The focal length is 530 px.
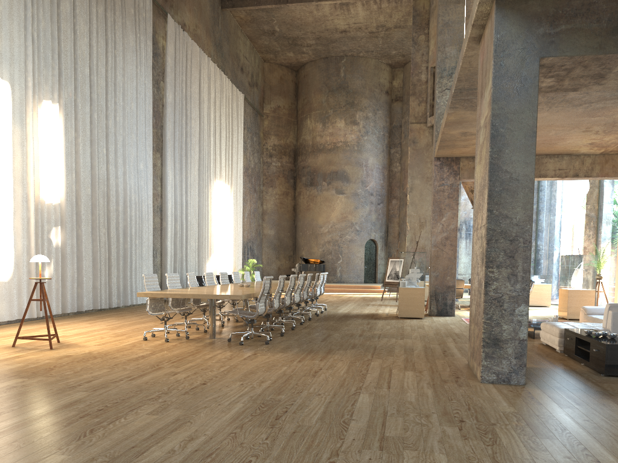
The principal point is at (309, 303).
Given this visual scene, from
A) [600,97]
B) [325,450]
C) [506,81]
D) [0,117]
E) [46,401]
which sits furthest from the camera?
[0,117]

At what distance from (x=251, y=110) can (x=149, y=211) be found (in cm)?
1218

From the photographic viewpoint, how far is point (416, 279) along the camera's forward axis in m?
23.8

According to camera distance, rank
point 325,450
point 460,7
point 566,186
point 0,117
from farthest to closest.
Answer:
1. point 566,186
2. point 460,7
3. point 0,117
4. point 325,450

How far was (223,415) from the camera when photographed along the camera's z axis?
4.17 meters

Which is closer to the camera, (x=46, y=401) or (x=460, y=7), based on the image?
(x=46, y=401)

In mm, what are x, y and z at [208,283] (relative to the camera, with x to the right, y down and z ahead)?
(-2050, -411, 10823)

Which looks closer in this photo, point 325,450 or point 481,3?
point 325,450

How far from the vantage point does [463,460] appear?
328 cm

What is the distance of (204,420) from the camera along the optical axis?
403 centimetres

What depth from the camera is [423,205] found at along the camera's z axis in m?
19.7

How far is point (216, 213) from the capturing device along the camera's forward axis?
66.5ft

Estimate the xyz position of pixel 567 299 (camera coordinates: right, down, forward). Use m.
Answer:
(6.10, -0.08, 12.51)

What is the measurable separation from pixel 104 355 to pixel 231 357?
5.31ft

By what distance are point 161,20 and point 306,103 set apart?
12.4 meters

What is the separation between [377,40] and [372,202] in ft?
24.5

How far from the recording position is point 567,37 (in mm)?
5144

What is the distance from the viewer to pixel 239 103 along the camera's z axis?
2285cm

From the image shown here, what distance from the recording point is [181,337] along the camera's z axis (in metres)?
8.60

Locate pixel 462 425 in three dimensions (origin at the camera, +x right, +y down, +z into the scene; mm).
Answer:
(1160, 923, 4004)

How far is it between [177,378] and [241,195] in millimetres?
18988

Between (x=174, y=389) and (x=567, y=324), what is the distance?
5.91m

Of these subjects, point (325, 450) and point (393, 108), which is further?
point (393, 108)
